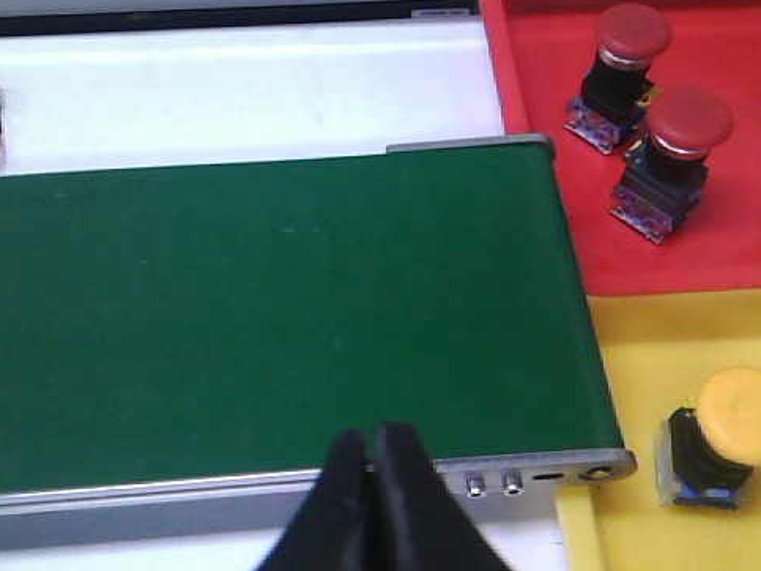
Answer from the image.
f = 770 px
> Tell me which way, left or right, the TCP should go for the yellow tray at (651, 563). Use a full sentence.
From the hand's current position, the yellow tray is to the right.
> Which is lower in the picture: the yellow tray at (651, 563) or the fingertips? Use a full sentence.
In the picture, the yellow tray at (651, 563) appears lower than the fingertips.
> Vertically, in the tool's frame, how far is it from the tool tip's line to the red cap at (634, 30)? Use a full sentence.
The tool-frame vertical offset from the gripper line to the red cap at (634, 30) comes out to 1.9 inches up.
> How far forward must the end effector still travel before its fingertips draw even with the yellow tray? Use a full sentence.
The approach depth from the fingertips to the yellow tray is about 6.6 inches.
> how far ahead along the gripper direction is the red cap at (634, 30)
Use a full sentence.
The red cap at (634, 30) lies ahead of the gripper tips, along the gripper axis, by 12.2 inches.
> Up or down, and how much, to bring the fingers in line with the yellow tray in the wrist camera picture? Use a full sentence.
In the wrist view, the vertical jog that puts the tool tip in line with the yellow tray is 6.1 inches down.
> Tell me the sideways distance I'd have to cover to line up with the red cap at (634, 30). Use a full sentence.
The lateral move that lines the hand up with the red cap at (634, 30) is 5.0 inches to the right.
